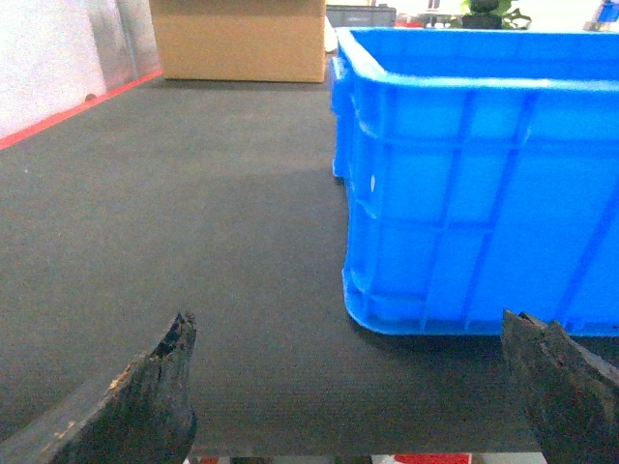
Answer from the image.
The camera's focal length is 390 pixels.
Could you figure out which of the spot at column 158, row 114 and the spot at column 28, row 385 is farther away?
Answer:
The spot at column 158, row 114.
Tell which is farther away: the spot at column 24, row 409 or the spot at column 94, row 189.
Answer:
The spot at column 94, row 189.
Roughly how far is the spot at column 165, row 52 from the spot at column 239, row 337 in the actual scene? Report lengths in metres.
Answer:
About 1.041m.
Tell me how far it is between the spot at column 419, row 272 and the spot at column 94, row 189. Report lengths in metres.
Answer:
About 0.413m.
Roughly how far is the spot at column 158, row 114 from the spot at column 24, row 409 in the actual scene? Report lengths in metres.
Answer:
About 0.677m.
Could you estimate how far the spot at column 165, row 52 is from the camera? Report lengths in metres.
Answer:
About 1.062m.
